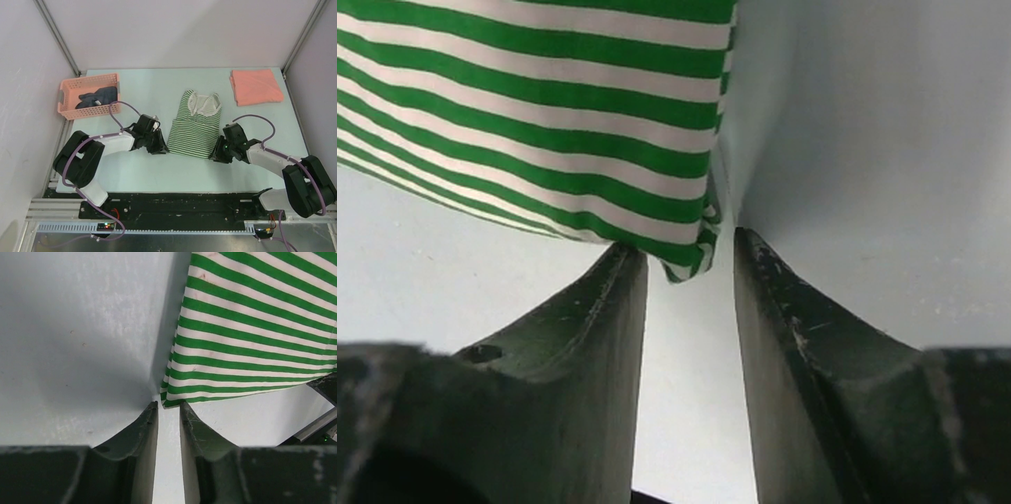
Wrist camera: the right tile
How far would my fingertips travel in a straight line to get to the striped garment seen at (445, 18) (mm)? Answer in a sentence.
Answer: The striped garment seen at (445, 18) sits 76 mm from the gripper's fingertips.
